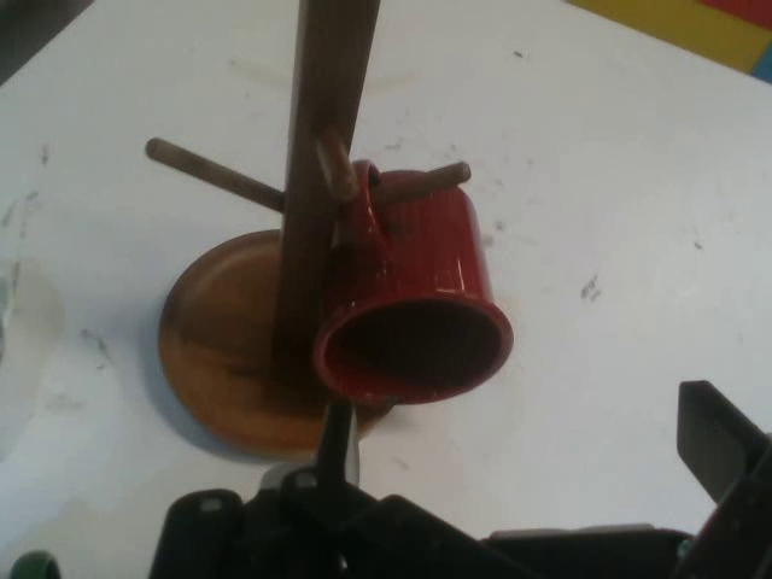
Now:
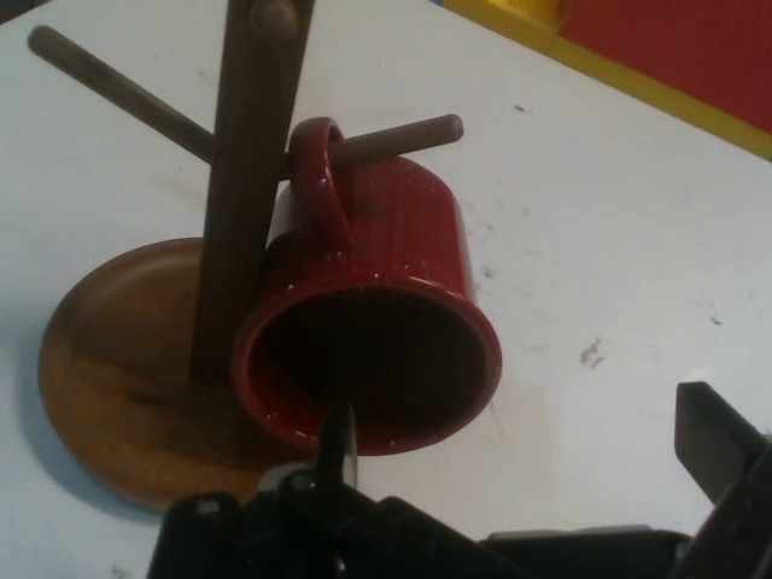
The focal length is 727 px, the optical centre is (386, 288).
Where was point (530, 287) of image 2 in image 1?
[536, 235]
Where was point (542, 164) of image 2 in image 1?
[543, 112]
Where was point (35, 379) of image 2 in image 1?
[156, 362]
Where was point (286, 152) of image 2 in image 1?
[338, 202]
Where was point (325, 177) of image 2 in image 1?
[369, 221]
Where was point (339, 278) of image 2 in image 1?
[387, 295]
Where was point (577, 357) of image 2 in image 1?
[578, 294]
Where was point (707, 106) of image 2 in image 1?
[705, 1]
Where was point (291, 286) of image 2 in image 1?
[352, 304]
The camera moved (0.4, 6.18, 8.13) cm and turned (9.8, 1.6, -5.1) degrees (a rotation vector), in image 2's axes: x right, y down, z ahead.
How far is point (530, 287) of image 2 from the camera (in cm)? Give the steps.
Match in image 1: (536, 235)
Lens distortion: small
Without the rotation = (536, 235) rotated by (-9.8, -1.6, 5.1) degrees = (514, 372)
Disparity in y = 372 - 287 = 85 px
Pixels from centre = 372 - 288 = 84 px
Depth = (focal length * move down - pixels from centre * move ahead) / disparity = (727 * 6.18 - 84 * 8.13) / 85 = (4492.86 - 682.92) / 85 = 3809.94 / 85 = 44.8 cm
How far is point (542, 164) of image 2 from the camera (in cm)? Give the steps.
Match in image 1: (543, 112)
Lens distortion: small
Without the rotation = (543, 112) rotated by (-9.8, -1.6, 5.1) degrees = (527, 253)
Disparity in y = 253 - 164 = 89 px
Pixels from centre = 253 - 288 = -35 px
Depth = (focal length * move down - pixels from centre * move ahead) / disparity = (727 * 6.18 - (-35) * 8.13) / 89 = (4492.86 - (-284.55)) / 89 = 4777.41 / 89 = 53.7 cm
